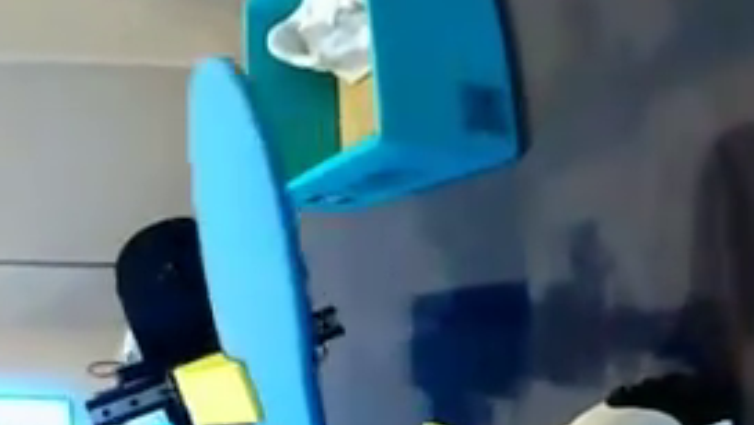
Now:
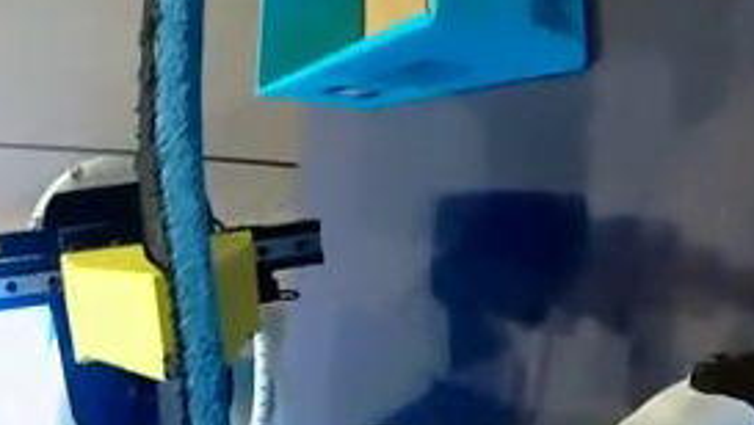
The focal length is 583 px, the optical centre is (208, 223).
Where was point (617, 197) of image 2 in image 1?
[552, 267]
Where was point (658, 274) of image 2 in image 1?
[591, 327]
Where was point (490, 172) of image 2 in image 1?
[452, 257]
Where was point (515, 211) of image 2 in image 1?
[474, 288]
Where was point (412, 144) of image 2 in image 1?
[388, 240]
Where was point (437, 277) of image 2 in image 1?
[418, 354]
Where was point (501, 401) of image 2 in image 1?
out of view
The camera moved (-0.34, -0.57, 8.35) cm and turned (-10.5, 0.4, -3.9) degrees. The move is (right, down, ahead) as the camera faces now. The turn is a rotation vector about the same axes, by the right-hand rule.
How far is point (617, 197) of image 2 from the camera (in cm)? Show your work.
Match in image 1: (552, 267)
Lens distortion: too large to triangulate
Depth ≈ 31.6 cm
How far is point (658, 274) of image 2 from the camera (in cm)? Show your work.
Match in image 1: (591, 327)
Lens distortion: too large to triangulate
Depth ≈ 27.8 cm
